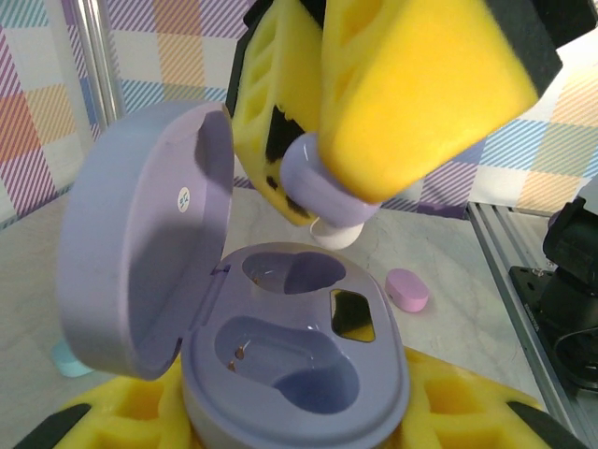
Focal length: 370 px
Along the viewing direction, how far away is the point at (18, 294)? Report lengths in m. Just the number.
0.425
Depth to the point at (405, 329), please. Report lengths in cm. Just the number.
41.3
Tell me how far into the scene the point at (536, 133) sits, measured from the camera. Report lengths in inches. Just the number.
24.7
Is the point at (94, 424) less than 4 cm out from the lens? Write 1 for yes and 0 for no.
0
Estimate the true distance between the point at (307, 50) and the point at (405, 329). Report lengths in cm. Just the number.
38.0
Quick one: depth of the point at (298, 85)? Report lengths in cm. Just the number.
8.4
